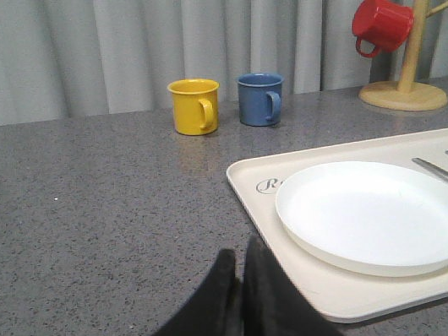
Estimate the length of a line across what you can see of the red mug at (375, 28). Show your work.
Real size ≈ 9.1 cm
Edges: (352, 28), (410, 28)
Apparent size = 410 - 352 = 58 px
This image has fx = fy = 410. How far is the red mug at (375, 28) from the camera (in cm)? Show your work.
Depth = focal length · real size / apparent size = 410 · 9.1 / 58 = 64.3 cm
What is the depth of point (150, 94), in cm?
73.0
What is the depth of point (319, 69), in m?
0.812
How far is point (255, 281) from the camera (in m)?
0.100
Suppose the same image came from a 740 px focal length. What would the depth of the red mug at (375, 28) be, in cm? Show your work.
Depth = focal length · real size / apparent size = 740 · 9.1 / 58 = 116.1 cm
